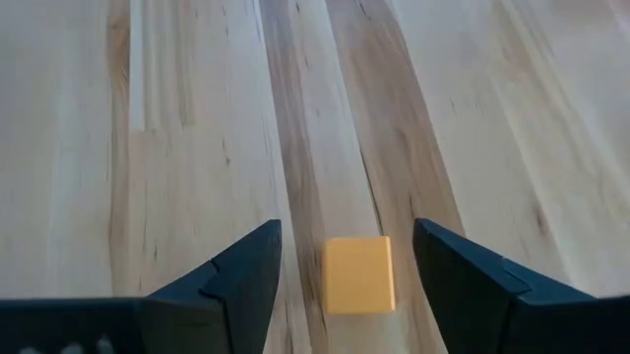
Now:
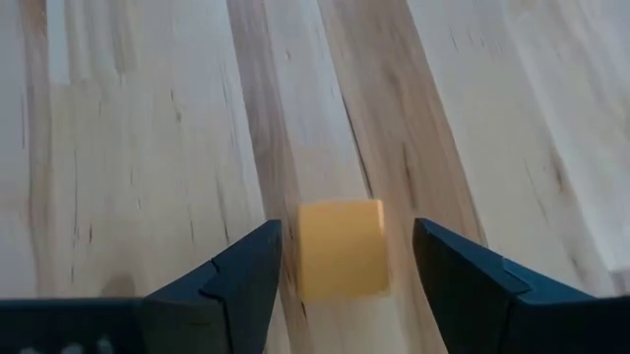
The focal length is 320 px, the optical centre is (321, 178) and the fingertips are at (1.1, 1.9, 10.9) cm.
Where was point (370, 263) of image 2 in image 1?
[379, 286]
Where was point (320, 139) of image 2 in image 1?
[341, 184]
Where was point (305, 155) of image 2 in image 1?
[329, 198]
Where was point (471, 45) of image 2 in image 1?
[466, 107]
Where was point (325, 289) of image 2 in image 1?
[342, 306]
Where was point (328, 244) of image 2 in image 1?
[348, 271]
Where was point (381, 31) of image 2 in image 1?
[393, 97]
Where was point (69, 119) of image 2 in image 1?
[142, 159]
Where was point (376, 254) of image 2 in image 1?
[384, 280]
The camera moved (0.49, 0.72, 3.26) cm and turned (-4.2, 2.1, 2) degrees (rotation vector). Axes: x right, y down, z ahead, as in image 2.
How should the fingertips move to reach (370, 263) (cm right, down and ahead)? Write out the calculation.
Same point in image 1: (379, 286)
Lens distortion: small
With the camera's turn undone = (379, 286) rotated by (4.2, -2.1, -2) degrees = (369, 258)
Parallax in y = 258 - 263 = -5 px, too small to triangulate
Estimated depth ≈ 10.1 cm
Right of the camera = (x - centre x) · depth / focal length = (370 - 321) · 10.1 / 320 = 1.5 cm
Down from the camera = (y - centre y) · depth / focal length = (263 - 178) · 10.1 / 320 = 2.7 cm
From the fingertips = (right, down, depth) - fingertips = (1.5, 2.7, 10.1) - (1.1, 1.9, 10.9) = (0.4, 0.8, -0.8) cm
Between the fingers? yes
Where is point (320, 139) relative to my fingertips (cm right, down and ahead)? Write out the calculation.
Same point in image 1: (341, 184)
Lens distortion: small
With the camera's turn undone = (341, 184) rotated by (4.2, -2.1, -2) degrees = (329, 160)
Parallax in y = 160 - 139 = 21 px
Pixels from centre = 160 - 178 = -18 px
Depth = (focal length · move down - pixels from centre · move ahead) / parallax = (320 · 0.72 - (-18) · 3.26) / 21 = (230.4 - (-58.68)) / 21 = 289.08 / 21 = 13.8 cm
Right of the camera = (x - centre x) · depth / focal length = (320 - 321) · 13.8 / 320 = 0.0 cm
Down from the camera = (y - centre y) · depth / focal length = (139 - 178) · 13.8 / 320 = -1.7 cm
From the fingertips = (right, down, depth) - fingertips = (0.0, -1.7, 13.8) - (1.1, 1.9, 10.9) = (-1.1, -3.6, 2.9) cm
Between the fingers? no
